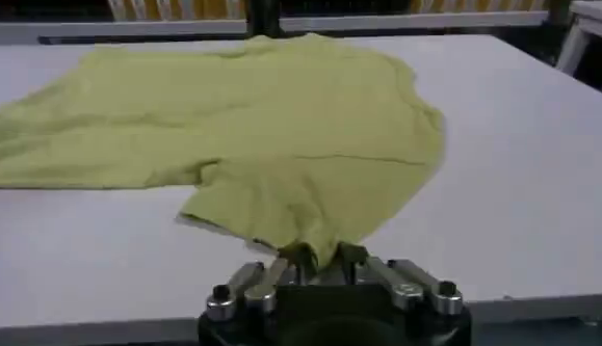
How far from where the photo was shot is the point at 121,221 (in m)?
0.266

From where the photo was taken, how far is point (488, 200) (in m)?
0.275

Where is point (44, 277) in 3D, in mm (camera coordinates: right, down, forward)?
(-167, 68, 226)

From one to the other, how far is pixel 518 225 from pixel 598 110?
10.27 inches

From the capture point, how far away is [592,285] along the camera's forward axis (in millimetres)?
209

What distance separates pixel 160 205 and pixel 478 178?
0.889ft

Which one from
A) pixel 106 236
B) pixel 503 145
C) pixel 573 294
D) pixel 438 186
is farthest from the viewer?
pixel 503 145

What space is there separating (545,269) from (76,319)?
29.6 centimetres

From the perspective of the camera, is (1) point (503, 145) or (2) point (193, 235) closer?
(2) point (193, 235)

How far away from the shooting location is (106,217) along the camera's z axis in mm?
270

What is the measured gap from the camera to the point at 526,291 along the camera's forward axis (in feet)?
0.680

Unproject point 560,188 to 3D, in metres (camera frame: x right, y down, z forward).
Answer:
(0.222, 0.013, 0.283)

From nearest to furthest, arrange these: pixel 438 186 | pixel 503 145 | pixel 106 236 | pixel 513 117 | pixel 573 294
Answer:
pixel 573 294, pixel 106 236, pixel 438 186, pixel 503 145, pixel 513 117

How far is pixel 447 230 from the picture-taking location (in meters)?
0.249

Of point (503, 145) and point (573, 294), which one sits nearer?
point (573, 294)

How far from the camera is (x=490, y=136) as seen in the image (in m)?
0.350

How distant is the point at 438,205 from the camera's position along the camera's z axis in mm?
270

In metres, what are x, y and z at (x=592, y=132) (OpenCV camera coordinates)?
(0.311, -0.043, 0.353)

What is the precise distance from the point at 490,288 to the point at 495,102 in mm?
286

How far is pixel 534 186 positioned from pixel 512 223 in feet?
0.195

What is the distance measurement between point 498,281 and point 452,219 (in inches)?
2.23

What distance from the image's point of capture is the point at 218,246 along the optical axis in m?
0.244
